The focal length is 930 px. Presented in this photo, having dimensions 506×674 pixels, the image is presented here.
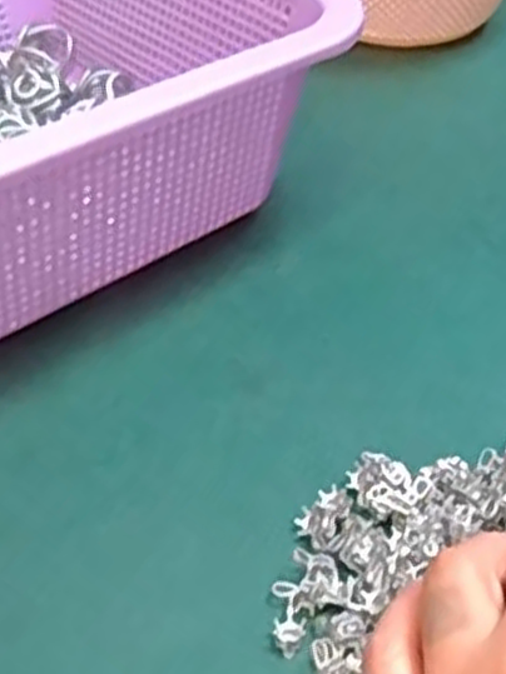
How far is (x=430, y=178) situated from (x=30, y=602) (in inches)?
8.68

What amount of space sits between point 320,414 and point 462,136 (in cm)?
17.3

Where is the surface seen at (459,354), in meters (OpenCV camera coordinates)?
(0.065, 0.005, 0.288)

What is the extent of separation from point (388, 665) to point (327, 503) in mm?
58

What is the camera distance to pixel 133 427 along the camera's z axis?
0.874ft

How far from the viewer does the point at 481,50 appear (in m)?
0.440

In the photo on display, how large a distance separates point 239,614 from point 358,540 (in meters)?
0.034

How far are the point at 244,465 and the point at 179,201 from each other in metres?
0.095

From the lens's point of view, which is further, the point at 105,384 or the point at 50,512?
the point at 105,384

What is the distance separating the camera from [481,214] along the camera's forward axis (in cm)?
34.5

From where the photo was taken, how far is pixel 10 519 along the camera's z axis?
9.75 inches

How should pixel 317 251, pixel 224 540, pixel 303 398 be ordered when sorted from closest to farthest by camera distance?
pixel 224 540 < pixel 303 398 < pixel 317 251

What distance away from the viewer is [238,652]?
0.219m

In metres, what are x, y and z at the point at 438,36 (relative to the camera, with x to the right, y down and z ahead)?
(0.089, -0.143, 0.431)

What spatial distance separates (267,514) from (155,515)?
0.029 meters

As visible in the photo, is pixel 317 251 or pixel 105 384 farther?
pixel 317 251

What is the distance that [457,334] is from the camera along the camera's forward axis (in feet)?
0.973

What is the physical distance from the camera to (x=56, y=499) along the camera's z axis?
9.92 inches

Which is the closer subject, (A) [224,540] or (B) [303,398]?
(A) [224,540]

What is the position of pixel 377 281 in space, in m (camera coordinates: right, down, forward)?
(0.044, -0.019, 0.319)

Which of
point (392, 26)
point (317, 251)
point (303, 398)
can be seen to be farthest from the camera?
point (392, 26)

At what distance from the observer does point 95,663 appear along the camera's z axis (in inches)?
8.60

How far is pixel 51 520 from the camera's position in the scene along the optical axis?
24.7 centimetres
